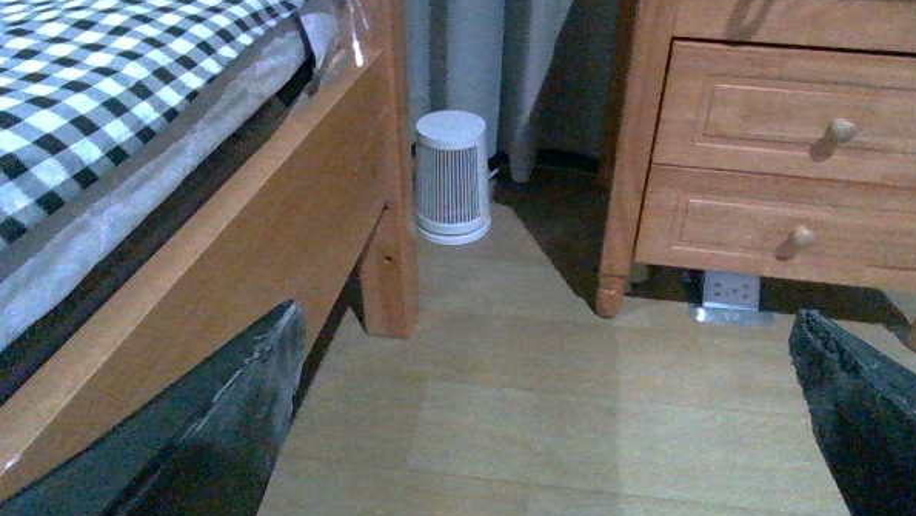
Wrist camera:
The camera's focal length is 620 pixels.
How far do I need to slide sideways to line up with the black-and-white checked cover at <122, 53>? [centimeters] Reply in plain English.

Relative to the jaws, the side-to-side position of the black-and-white checked cover at <122, 53> is 18.4cm left.

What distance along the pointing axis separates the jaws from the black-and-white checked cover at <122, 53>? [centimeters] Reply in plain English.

Along the tool axis, the black-and-white checked cover at <122, 53> sits beyond the tool tip by 21.0cm.

